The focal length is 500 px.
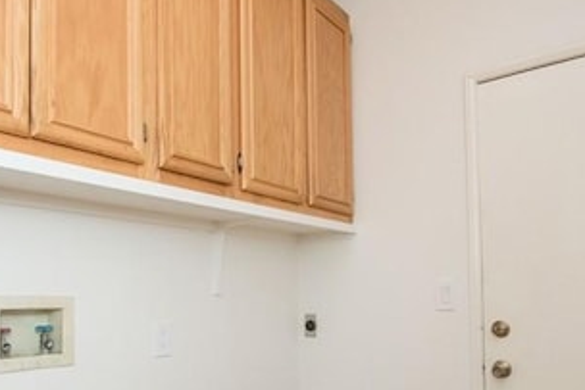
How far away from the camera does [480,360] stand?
191cm

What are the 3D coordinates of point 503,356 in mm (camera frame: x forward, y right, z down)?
(1883, 797, 626)

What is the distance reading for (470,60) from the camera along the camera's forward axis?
7.15ft

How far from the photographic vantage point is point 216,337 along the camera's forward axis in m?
1.90

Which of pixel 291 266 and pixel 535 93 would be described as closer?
pixel 535 93

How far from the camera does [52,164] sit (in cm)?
116

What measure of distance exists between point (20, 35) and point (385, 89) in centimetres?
160

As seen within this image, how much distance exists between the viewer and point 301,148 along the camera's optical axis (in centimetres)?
204

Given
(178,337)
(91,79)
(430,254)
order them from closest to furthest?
(91,79) → (178,337) → (430,254)

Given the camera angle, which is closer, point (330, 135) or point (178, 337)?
point (178, 337)

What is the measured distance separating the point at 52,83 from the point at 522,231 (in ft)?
5.41

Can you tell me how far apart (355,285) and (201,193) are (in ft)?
3.35

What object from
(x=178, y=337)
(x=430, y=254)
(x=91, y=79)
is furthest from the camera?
(x=430, y=254)

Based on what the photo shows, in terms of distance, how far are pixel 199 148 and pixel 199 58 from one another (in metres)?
0.29

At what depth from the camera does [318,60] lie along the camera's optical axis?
2.23 m

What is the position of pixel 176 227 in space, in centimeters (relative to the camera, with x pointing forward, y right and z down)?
(181, -44, 13)

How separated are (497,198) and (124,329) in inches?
57.8

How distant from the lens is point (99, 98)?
4.26ft

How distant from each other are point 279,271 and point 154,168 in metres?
1.05

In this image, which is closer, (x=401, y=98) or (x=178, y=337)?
(x=178, y=337)

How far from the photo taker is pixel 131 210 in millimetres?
1656

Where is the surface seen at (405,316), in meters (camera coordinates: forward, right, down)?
(2.13, 0.48, 0.53)

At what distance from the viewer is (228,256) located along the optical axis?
2.02 metres
